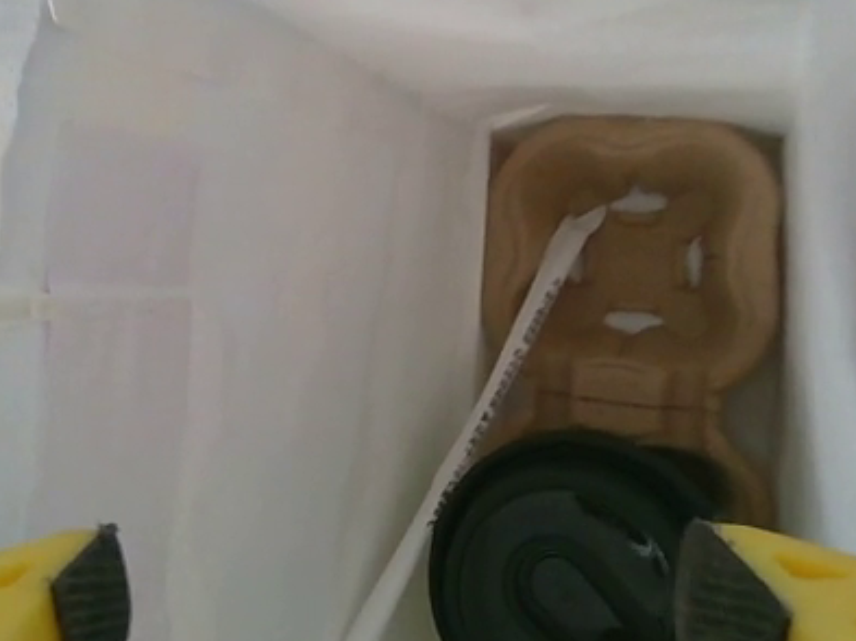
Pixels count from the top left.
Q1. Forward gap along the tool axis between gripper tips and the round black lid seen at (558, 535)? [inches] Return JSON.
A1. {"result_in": 4.4}

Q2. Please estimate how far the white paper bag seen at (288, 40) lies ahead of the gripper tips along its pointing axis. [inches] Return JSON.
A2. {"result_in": 5.2}

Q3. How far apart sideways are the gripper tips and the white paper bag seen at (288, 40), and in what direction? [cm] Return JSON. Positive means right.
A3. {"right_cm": -2.5}

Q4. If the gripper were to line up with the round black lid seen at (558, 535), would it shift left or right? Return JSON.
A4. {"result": "right"}

